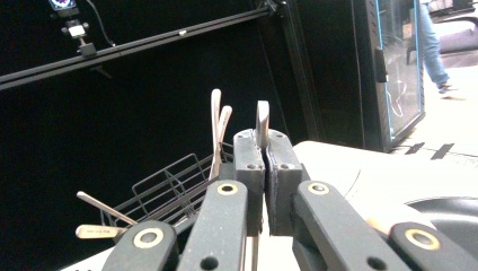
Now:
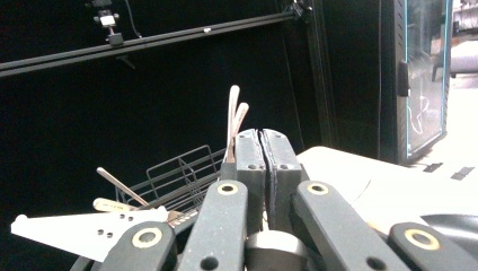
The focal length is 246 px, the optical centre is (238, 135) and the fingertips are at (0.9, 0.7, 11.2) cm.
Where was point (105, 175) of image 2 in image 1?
[86, 199]
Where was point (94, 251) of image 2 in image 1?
out of view
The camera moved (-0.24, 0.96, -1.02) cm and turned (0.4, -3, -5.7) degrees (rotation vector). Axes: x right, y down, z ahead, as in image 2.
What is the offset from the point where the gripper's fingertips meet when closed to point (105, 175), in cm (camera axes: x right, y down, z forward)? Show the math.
In image 1: (86, 199)
Lens distortion: small
With the camera's turn undone = (86, 199) rotated by (-0.4, 3, 5.7) degrees = (98, 184)
Parallax in y = 184 - 175 = 9 px, too small to triangulate
Depth by eye ≈ 30.1 cm
Right of the camera ≈ -16.4 cm
Down from the camera ≈ 5.0 cm
From the fingertips = (right, down, depth) - fingertips = (-16.4, 5.0, 30.1) - (0.9, 0.7, 11.2) = (-17.3, 4.3, 18.9) cm
Between the fingers? no
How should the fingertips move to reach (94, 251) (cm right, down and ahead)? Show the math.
In image 1: out of view, so can't triangulate
Depth by eye ≈ 14.9 cm
Right of the camera = (x - centre x) * depth / focal length = (94 - 238) * 14.9 / 246 = -8.7 cm
Down from the camera = (y - centre y) * depth / focal length = (251 - 135) * 14.9 / 246 = 7.0 cm
From the fingertips = (right, down, depth) - fingertips = (-8.7, 7.0, 14.9) - (0.9, 0.7, 11.2) = (-9.6, 6.3, 3.7) cm
Between the fingers? no
